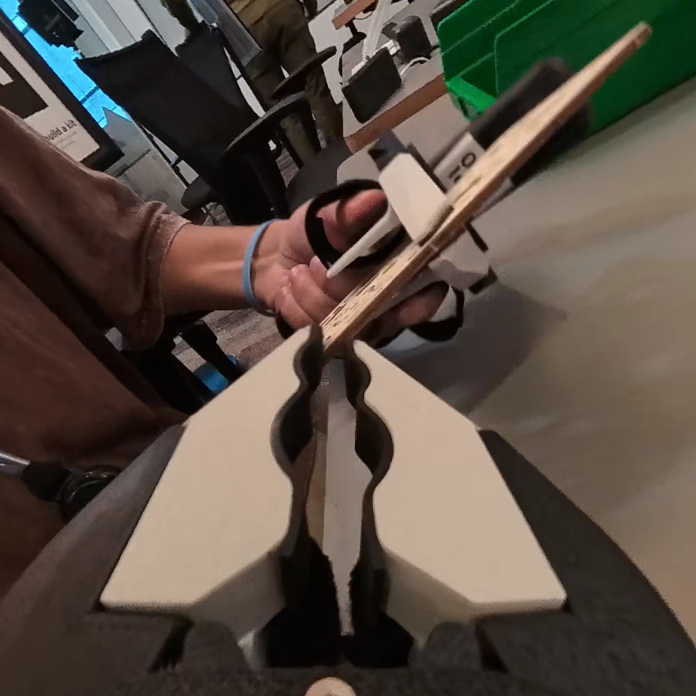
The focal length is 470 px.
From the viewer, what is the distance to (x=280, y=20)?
7.066 ft

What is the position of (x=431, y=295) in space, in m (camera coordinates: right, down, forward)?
(0.041, -0.024, 0.235)

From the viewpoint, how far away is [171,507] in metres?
0.075

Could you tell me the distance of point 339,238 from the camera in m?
0.240

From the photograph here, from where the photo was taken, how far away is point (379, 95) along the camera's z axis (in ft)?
2.627

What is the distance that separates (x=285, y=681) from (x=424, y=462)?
0.046 m

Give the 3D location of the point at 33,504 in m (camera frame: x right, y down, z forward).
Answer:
(-0.162, 0.082, 0.231)

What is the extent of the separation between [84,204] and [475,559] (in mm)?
395

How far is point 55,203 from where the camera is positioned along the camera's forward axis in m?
0.355

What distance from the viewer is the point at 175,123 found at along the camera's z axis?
4.237ft

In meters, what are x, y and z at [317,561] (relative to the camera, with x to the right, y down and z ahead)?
(-0.016, 0.107, 0.222)

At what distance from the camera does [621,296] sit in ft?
0.823

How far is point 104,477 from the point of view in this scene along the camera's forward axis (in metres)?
0.236

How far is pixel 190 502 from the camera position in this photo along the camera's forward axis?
3.00 inches
